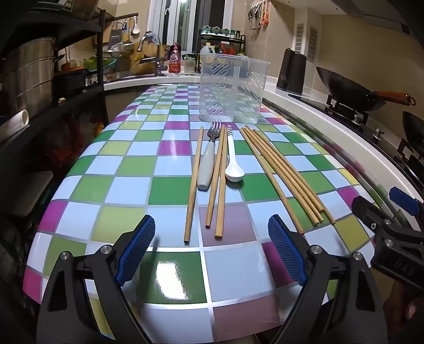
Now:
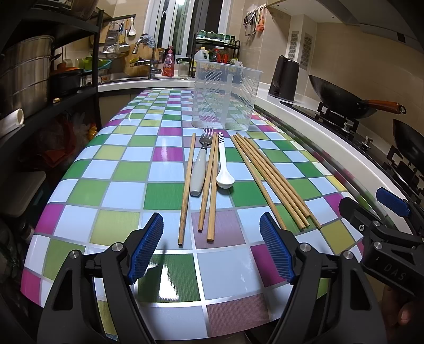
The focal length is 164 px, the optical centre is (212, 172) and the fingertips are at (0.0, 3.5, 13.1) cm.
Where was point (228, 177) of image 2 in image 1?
[238, 170]
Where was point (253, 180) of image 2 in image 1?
[263, 173]
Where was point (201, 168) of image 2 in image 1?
[209, 162]
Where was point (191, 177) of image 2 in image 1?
[199, 171]
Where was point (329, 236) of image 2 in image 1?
[343, 232]
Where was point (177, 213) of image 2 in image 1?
[183, 208]
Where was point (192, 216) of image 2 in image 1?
[199, 211]
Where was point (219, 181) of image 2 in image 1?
[228, 174]
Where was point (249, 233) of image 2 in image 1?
[260, 229]
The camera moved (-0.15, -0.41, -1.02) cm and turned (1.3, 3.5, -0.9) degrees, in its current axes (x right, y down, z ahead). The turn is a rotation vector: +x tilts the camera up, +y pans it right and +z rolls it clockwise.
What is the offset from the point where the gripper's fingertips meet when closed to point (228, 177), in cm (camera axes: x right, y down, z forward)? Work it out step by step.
In image 1: (238, 170)
Lens distortion: small
Without the rotation = (238, 170) rotated by (-1.3, -3.5, 0.9) degrees = (228, 174)
Parallax in y = 174 − 177 = -3 px, too small to triangulate
Estimated depth ≈ 20.6 cm
Right of the camera = (x − centre x) × depth / focal length = (228 − 212) × 20.6 / 164 = 2.0 cm
Down from the camera = (y − centre y) × depth / focal length = (177 − 172) × 20.6 / 164 = 0.6 cm
Offset = (right, down, depth) − fingertips = (2.0, 0.6, 20.6) − (0.0, 3.5, 13.1) = (2.0, -2.9, 7.5) cm
Would closing now pinch that exact spot? no
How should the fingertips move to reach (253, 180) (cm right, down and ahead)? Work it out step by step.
In image 1: (263, 173)
Lens distortion: small
Without the rotation = (263, 173) rotated by (-1.3, -3.5, 0.9) degrees = (252, 177)
Parallax in y = 177 − 180 = -3 px, too small to triangulate
Estimated depth ≈ 22.6 cm
Right of the camera ≈ 5.8 cm
Down from the camera ≈ 1.2 cm
Offset = (right, down, depth) − fingertips = (5.8, 1.2, 22.6) − (0.0, 3.5, 13.1) = (5.8, -2.3, 9.5) cm
Would closing now pinch that exact spot? no
